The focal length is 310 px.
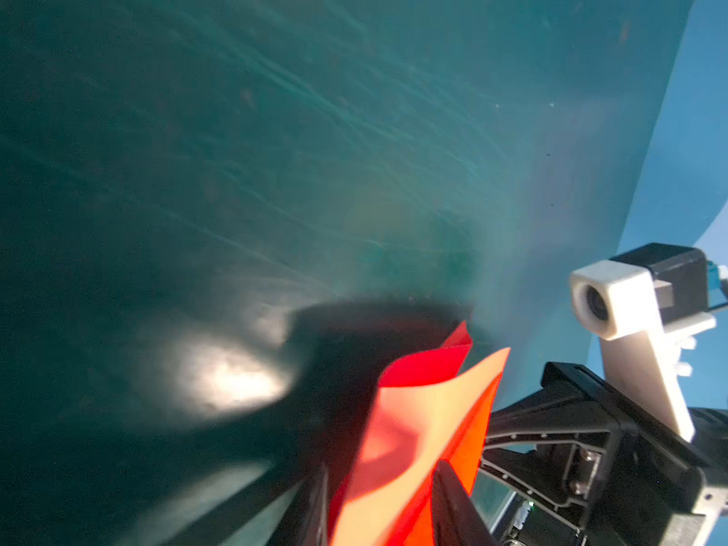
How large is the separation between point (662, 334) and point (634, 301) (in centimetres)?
2.0

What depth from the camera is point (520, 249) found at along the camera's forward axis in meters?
0.175

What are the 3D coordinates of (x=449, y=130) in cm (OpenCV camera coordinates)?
(2.9, -4.4, 10.2)

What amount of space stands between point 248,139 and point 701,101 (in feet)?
1.886

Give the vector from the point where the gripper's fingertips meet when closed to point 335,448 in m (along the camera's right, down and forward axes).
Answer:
(-0.015, 0.005, 0.014)

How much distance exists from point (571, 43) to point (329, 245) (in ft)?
0.540

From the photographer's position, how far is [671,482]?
0.131m

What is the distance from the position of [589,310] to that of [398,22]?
0.155 m

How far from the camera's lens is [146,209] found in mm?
55

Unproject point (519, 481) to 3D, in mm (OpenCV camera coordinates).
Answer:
(90, 112, 168)

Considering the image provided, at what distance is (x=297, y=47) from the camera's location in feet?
0.209

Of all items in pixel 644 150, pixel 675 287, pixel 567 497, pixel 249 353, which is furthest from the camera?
pixel 644 150

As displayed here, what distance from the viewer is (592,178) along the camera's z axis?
24.8cm

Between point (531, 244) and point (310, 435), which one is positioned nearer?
point (310, 435)

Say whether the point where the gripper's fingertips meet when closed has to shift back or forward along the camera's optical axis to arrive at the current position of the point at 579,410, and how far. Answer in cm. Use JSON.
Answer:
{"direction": "forward", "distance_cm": 6.7}

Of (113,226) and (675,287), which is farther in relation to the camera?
(675,287)

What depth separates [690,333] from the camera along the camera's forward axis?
13.0cm

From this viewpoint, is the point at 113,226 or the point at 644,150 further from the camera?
the point at 644,150

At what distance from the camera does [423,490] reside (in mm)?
110

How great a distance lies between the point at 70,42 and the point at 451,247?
11.1 cm

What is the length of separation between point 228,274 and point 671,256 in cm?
17.7

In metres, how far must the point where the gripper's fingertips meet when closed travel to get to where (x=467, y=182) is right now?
0.096

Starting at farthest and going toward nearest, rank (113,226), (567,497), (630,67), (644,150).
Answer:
(644,150) > (630,67) > (567,497) > (113,226)

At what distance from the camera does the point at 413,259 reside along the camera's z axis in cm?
10.9

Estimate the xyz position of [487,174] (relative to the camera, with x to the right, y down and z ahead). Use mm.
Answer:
(52, -39, 127)

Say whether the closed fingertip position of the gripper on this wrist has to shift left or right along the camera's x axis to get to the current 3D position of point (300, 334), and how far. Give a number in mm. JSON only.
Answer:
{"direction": "left", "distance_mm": 22}

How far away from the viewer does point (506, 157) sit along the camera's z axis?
13.4 centimetres
